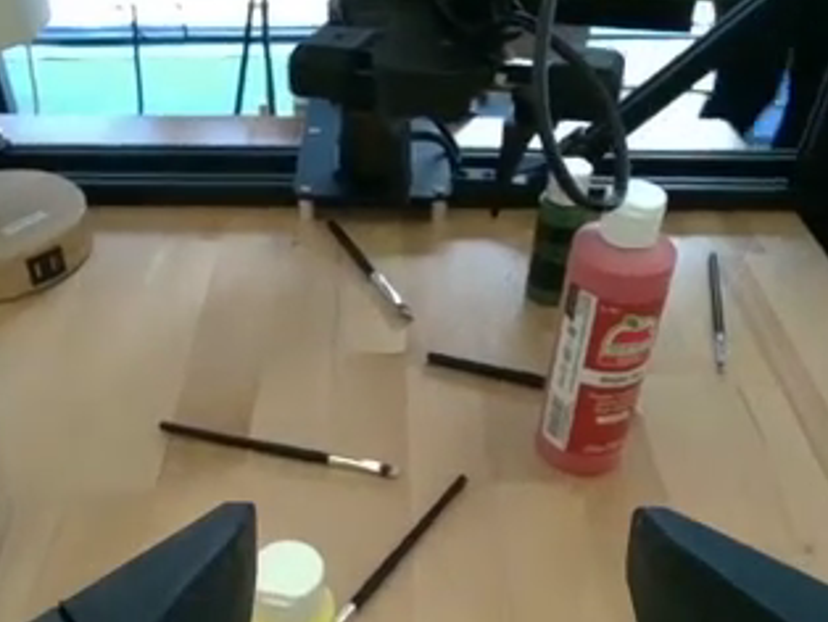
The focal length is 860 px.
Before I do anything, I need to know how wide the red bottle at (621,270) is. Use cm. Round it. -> 5 cm
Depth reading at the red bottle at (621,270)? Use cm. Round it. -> 40 cm
